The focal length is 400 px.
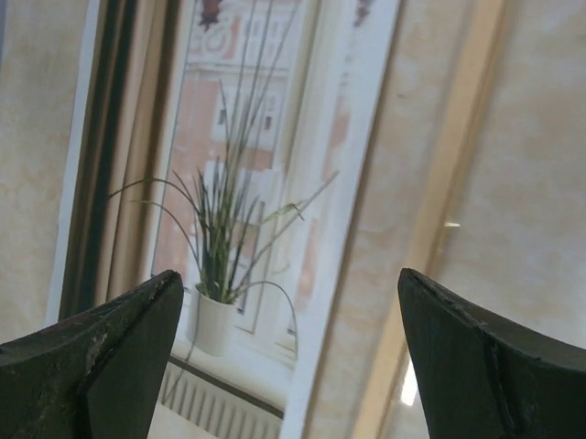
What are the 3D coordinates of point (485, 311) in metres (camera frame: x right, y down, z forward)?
(0.050, 0.024, 0.100)

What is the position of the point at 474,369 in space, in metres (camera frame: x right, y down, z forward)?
(0.040, 0.033, 0.085)

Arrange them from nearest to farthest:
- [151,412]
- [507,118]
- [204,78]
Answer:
[151,412] < [507,118] < [204,78]

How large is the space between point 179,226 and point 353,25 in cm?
20.5

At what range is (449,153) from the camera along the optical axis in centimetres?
24.0

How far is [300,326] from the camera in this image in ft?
0.939

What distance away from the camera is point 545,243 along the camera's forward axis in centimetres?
22.1

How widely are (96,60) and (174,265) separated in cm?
21.1

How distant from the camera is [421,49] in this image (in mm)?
244

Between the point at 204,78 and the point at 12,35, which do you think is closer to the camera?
the point at 204,78

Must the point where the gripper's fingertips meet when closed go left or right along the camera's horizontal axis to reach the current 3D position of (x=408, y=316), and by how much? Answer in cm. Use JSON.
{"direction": "right", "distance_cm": 4.1}

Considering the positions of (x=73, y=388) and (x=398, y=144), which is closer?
(x=73, y=388)

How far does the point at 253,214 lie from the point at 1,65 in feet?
1.250

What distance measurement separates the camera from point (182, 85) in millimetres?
329

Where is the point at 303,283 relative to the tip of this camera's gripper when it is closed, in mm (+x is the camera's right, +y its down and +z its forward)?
(9, 24, 135)

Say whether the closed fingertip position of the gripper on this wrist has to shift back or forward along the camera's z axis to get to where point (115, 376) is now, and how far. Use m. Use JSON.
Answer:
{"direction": "back", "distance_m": 0.055}

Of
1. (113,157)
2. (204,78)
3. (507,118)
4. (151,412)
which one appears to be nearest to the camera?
(151,412)

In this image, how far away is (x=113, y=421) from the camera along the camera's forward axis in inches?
3.63

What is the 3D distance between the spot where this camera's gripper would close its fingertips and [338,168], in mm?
137

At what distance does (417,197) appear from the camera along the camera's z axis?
0.816ft

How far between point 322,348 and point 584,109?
217mm

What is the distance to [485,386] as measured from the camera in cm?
8.0

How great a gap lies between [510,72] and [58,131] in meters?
0.409

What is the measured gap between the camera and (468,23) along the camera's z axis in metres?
0.233

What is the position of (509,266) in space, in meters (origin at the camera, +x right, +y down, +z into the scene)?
(0.128, 0.028, 0.229)

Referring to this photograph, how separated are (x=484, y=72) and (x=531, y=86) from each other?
1.05 inches

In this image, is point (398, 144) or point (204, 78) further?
point (204, 78)
